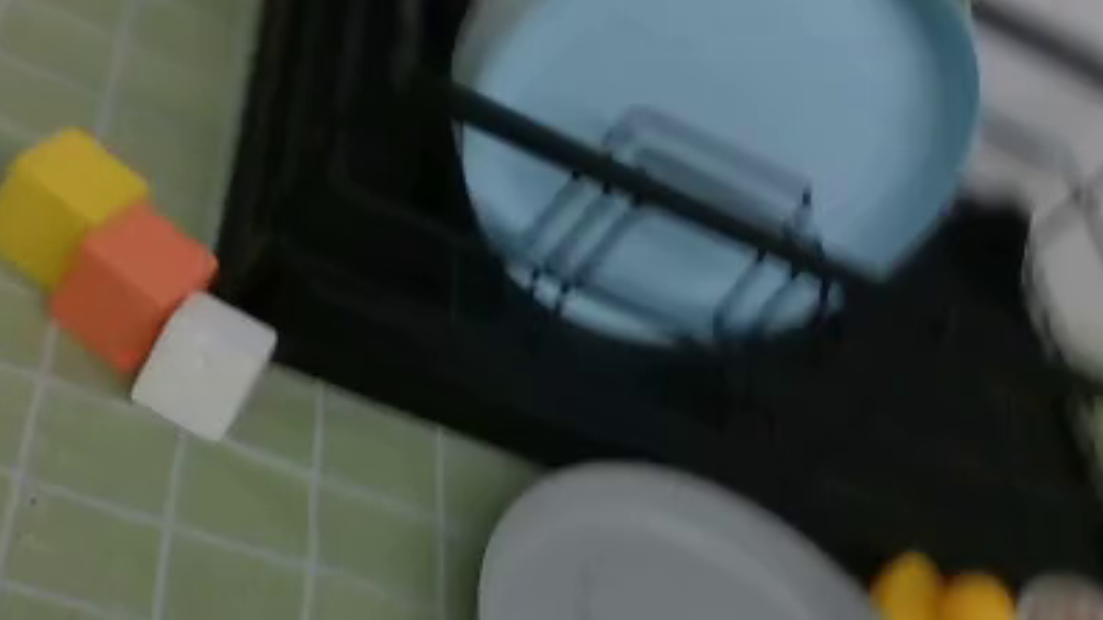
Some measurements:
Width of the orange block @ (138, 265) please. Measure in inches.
2 in
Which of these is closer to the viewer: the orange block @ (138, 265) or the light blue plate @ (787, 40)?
the orange block
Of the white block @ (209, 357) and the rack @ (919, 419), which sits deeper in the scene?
the rack
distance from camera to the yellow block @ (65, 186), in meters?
0.55 m
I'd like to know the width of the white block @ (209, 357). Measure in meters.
0.03 m
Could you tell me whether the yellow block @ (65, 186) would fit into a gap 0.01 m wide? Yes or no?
no
